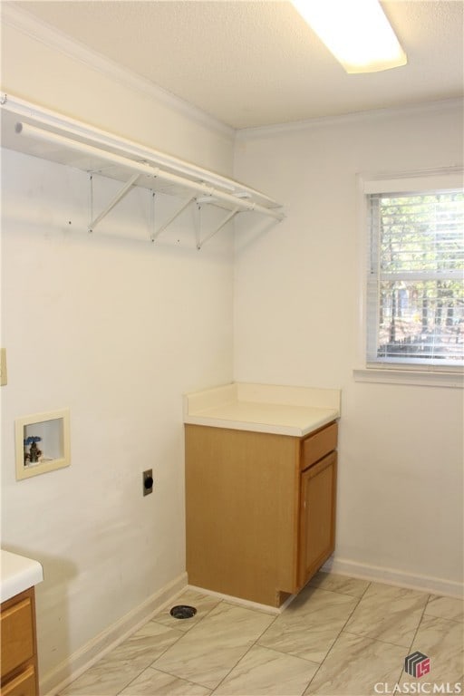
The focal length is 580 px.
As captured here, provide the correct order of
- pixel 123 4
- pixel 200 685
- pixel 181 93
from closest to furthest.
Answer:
pixel 123 4
pixel 200 685
pixel 181 93

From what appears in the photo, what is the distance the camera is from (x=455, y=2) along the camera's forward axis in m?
1.82

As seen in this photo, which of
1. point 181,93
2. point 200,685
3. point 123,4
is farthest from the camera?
point 181,93

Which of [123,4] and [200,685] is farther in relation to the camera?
[200,685]

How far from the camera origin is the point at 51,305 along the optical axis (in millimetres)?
2047

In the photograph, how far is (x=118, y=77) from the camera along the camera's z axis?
2.29 meters

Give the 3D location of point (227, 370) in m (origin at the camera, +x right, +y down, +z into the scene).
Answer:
(-0.02, 0.12, 3.24)

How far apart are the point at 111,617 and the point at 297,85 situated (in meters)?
2.35

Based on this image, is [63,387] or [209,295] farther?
[209,295]

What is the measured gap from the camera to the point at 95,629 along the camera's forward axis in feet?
7.55

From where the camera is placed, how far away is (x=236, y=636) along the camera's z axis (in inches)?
97.3

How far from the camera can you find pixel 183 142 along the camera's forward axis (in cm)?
274

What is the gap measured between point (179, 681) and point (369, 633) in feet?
2.78

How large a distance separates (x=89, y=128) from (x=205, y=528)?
74.9 inches

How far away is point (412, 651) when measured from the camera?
236cm

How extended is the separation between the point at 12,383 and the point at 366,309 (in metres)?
1.77

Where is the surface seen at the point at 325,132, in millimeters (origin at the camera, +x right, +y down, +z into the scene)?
(479, -1099, 2982)

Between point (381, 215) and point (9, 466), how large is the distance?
2.06 metres

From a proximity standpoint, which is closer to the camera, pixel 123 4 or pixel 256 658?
pixel 123 4

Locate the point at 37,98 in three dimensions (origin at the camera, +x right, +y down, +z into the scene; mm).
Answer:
(-648, -832, 1947)

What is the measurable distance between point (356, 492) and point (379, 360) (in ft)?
2.28

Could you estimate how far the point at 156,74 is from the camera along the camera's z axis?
93.3 inches

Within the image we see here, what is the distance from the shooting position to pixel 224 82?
2441mm
